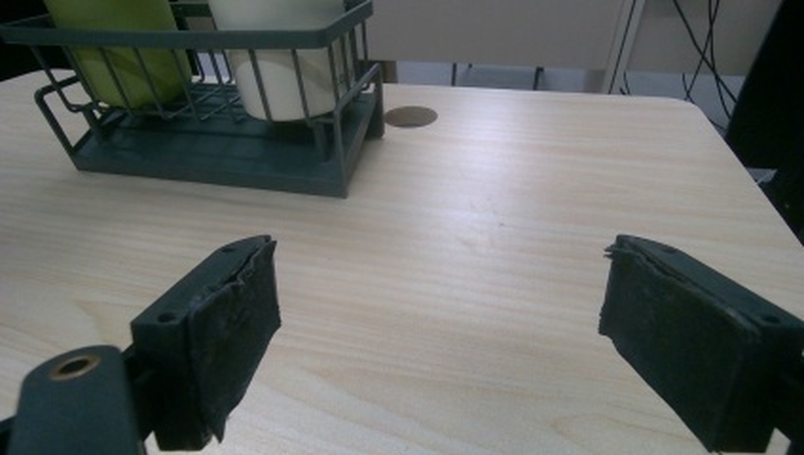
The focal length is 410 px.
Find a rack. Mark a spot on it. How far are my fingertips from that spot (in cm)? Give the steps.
Where the fingertips would meet: pixel (433, 251), depth ≈ 11.2 cm
Rack: pixel (188, 137), depth ≈ 31.3 cm
Forward = object depth − fingertip depth = 31.3 − 11.2 = 20.1 cm
Right of the fingertips ≈ -17.1 cm
Down from the fingertips ≈ -7.5 cm
Straight-line distance = √(forward² + right² + down²) = √(20.1² + (-17.1)² + (-7.5)²) = 27.4 cm
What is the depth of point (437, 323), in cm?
19.2
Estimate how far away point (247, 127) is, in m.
0.310
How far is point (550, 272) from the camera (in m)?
0.215
